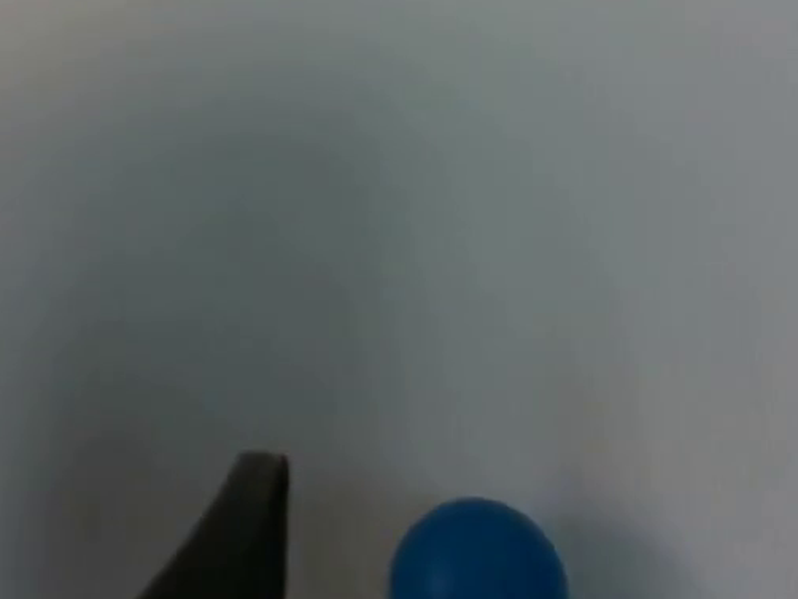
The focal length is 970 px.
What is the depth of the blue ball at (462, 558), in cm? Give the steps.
Physical size ≈ 4.1 cm
Edges: (393, 558), (558, 558)
Size in pixels = 558 − 393 = 165 px
Distance = focal length × physical size / size in pixels = 970 × 4.1 / 165 = 24.1 cm
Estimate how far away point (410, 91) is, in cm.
32.3
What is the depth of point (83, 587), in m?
0.260
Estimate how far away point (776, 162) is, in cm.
31.6
